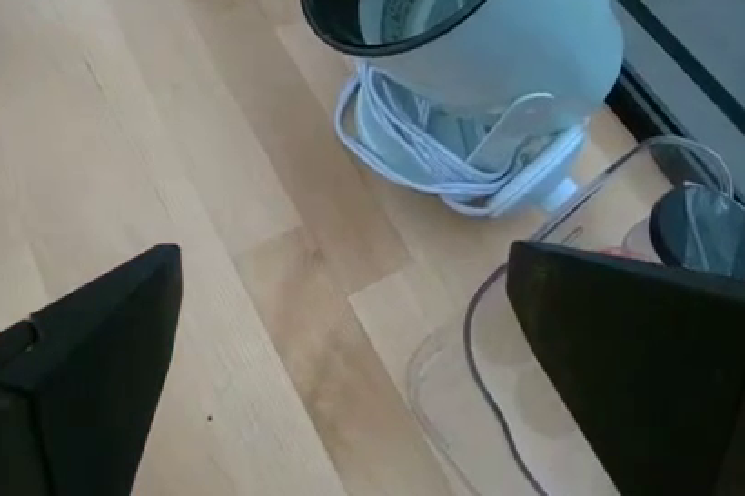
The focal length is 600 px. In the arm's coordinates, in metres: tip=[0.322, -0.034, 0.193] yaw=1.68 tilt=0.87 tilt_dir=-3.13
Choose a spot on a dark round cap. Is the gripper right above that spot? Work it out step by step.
Dark round cap: pixel (705, 237)
Where the gripper would land: (266, 412)
Error right in the picture ~ 0.180 m
Error up in the picture ~ 0.062 m
Picture right, in the arm's axes = (cos(yaw), sin(yaw)) = (cos(1.68), sin(1.68)) = (-0.109, 0.994)
Picture up, in the arm's axes = (-sin(yaw), cos(yaw)) = (-0.994, -0.109)
Move = error right * picture right + error up * picture up = 0.180 * (-0.109, 0.994) + 0.062 * (-0.994, -0.109) = (-0.081, 0.172) m
Target = tip + move = (0.322, -0.034) + (-0.081, 0.172) = (0.241, 0.138) m
Length of the move = sqrt((-0.081)**2 + 0.172**2) = 0.190 m
Lined up (within 0.02 m)? 0.190 >= 0.02, so no
